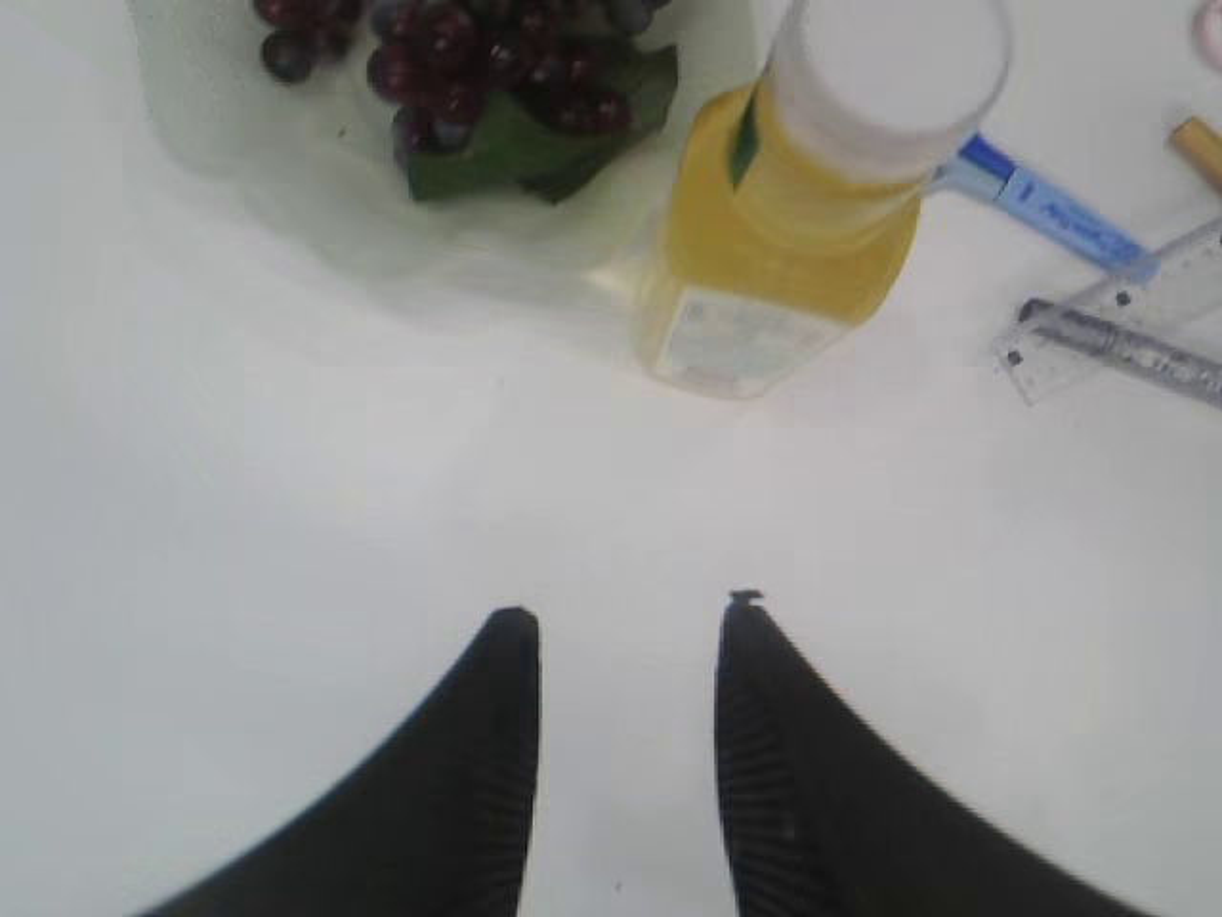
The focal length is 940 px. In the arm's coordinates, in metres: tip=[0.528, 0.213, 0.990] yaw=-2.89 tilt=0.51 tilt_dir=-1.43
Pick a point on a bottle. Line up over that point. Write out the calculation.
Bottle: at (808, 167)
Spot straight below the gripper: (580, 597)
Gap right in the picture ≈ 0.037 m
Gap up in the picture ≈ 0.089 m
Picture right, in the arm's axes = (cos(yaw), sin(yaw)) = (cos(-2.89), sin(-2.89)) = (-0.969, -0.249)
Picture up, in the arm's axes = (-sin(yaw), cos(yaw)) = (0.249, -0.969)
Move = gap right × picture right + gap up × picture up = 0.037 × (-0.969, -0.249) + 0.089 × (0.249, -0.969) = (-0.014, -0.095) m
New position = tip + move = (0.528, 0.213) + (-0.014, -0.095) = (0.514, 0.118) m
Distance to move = √((-0.014)² + (-0.095)²) = 0.096 m
Lined up to begin with (within 0.02 m)? 0.096 ≥ 0.02, so no
